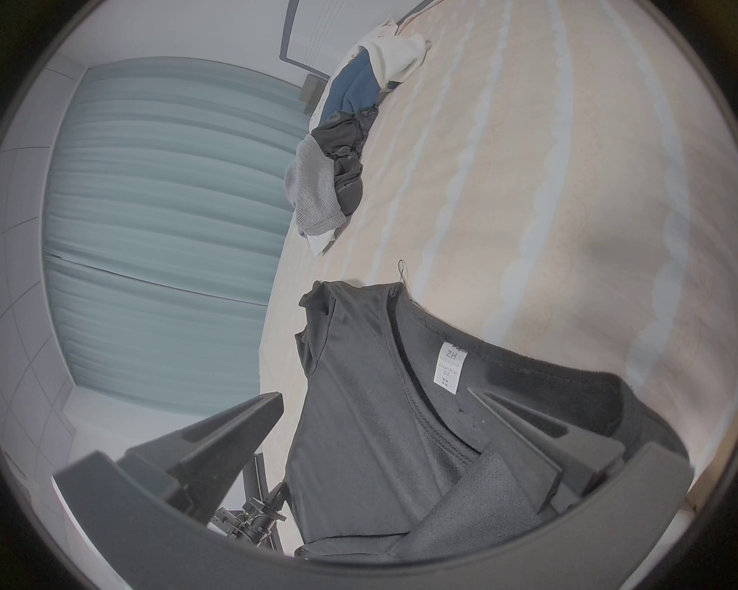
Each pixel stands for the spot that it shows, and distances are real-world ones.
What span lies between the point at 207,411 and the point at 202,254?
6.049 ft

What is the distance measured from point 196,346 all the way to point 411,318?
2.111 metres

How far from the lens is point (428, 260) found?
0.162 metres

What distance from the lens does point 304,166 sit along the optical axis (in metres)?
0.292

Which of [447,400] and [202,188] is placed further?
[202,188]

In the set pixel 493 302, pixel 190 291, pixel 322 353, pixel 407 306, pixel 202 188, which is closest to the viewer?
pixel 493 302

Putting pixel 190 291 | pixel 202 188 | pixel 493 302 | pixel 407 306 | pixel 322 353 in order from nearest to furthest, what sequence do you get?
1. pixel 493 302
2. pixel 407 306
3. pixel 322 353
4. pixel 202 188
5. pixel 190 291

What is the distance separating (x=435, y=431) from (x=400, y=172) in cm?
26.5

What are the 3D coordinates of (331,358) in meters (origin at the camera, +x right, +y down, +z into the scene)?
(-0.052, 0.090, 0.271)

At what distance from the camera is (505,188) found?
10.9 cm

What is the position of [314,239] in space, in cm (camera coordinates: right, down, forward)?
(-10.3, -10.5, 36.4)

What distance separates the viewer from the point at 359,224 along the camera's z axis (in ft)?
0.935

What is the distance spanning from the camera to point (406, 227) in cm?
19.3

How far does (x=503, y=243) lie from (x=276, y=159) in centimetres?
165.0

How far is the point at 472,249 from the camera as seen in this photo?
128 mm

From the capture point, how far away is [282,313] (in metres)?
0.731

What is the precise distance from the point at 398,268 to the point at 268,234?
1511 mm

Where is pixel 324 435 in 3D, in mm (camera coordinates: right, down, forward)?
(-65, 207, 254)

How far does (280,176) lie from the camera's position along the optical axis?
1.270 m

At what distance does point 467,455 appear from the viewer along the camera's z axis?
0.095 metres

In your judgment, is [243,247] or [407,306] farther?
[243,247]

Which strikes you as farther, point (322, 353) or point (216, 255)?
point (216, 255)

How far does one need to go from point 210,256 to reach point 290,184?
1.393 meters
